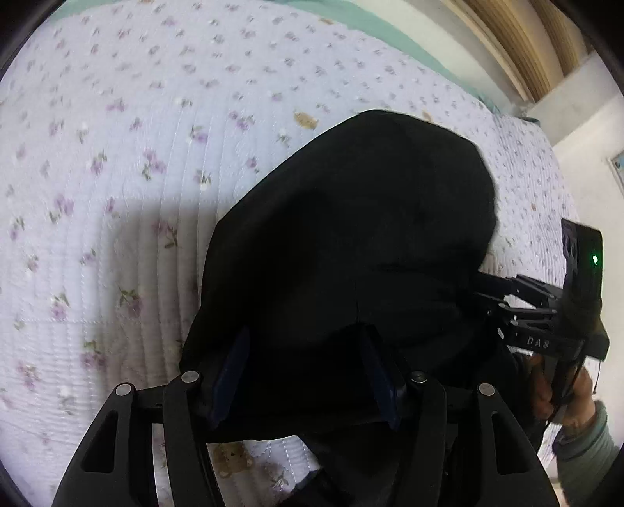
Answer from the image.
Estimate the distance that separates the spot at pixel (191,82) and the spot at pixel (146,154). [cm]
about 7.6 cm

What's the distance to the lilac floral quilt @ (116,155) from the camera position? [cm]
about 9.7 cm

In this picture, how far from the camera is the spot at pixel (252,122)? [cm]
about 14.0 cm

